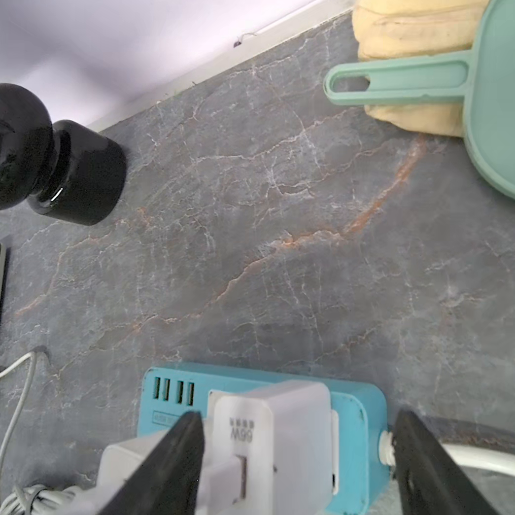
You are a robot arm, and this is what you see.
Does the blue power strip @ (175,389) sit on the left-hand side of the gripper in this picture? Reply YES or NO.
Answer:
YES.
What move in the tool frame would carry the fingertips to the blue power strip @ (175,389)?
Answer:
75 millimetres left, 81 millimetres down, 87 millimetres forward.
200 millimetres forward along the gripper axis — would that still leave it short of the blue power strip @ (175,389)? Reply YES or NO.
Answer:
NO.
